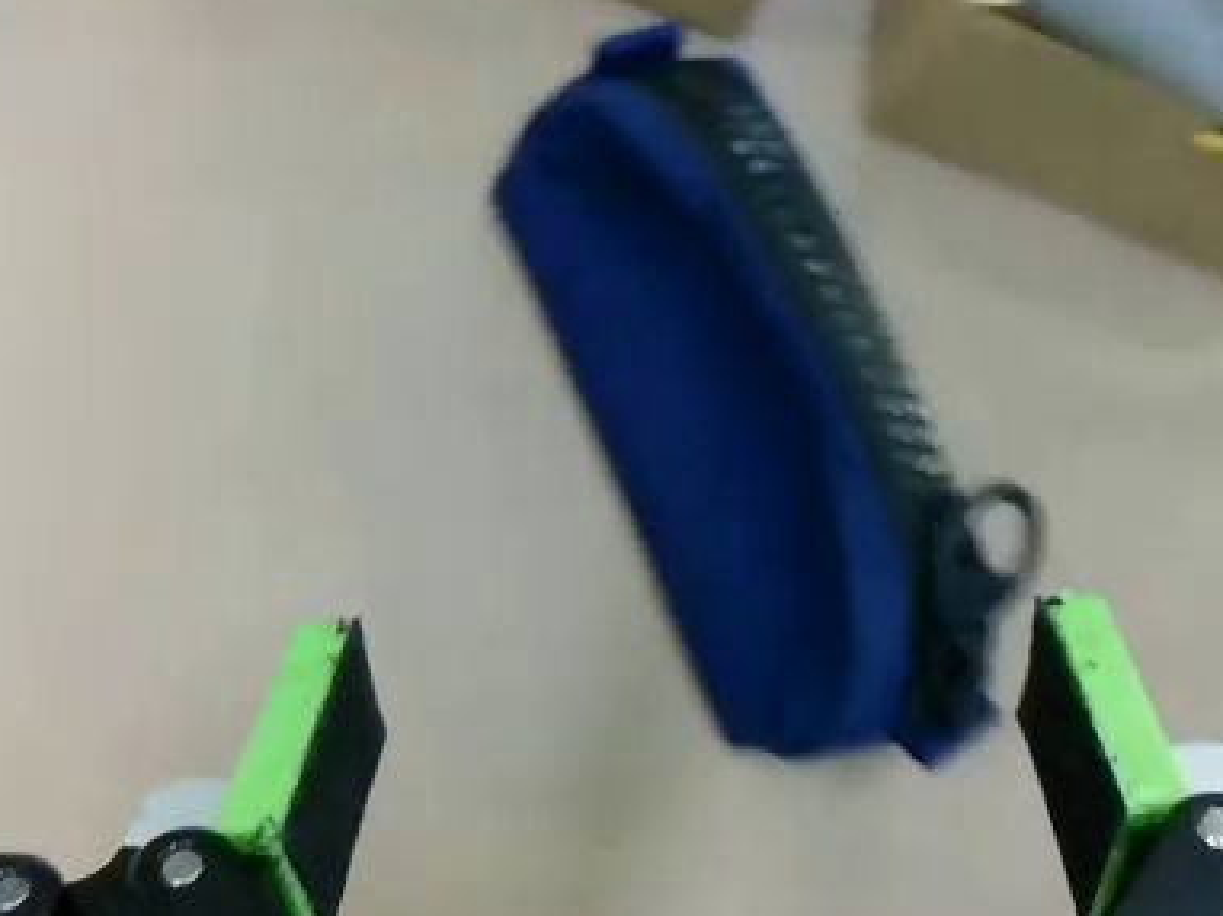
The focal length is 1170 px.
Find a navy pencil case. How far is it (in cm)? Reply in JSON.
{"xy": [834, 587], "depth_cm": 29.9}
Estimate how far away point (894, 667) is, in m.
0.288
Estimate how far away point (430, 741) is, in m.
0.326
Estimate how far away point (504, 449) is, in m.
0.359
